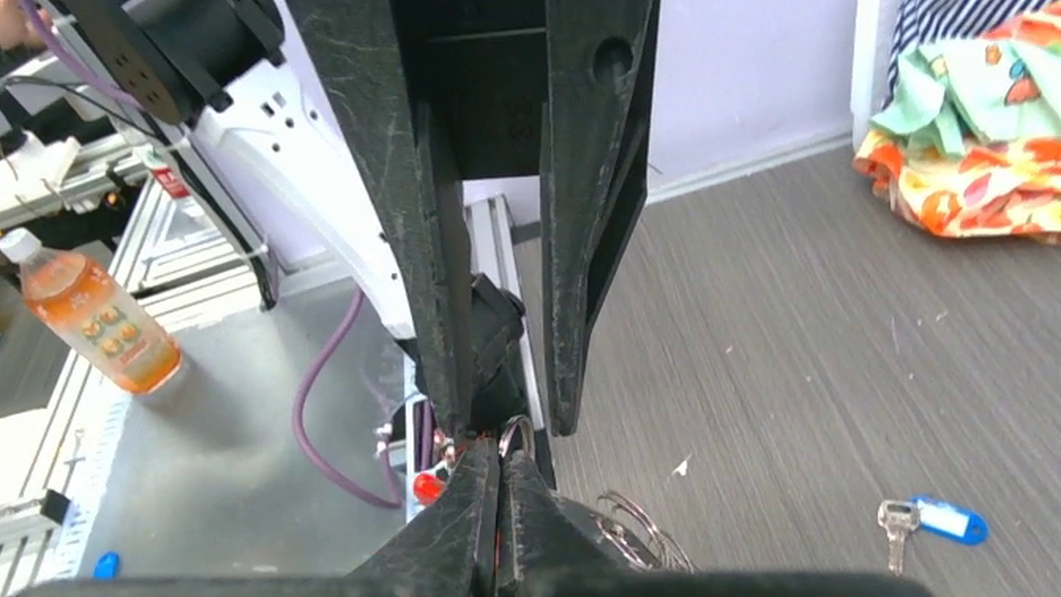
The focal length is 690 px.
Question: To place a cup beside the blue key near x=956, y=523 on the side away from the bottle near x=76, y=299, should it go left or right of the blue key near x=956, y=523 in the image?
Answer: right

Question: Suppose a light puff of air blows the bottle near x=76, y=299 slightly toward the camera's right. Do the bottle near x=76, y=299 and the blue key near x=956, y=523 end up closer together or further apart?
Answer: closer together

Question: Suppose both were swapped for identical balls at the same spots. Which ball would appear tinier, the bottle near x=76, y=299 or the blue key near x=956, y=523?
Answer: the bottle

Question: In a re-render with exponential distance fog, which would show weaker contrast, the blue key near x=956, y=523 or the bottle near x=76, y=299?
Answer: the bottle

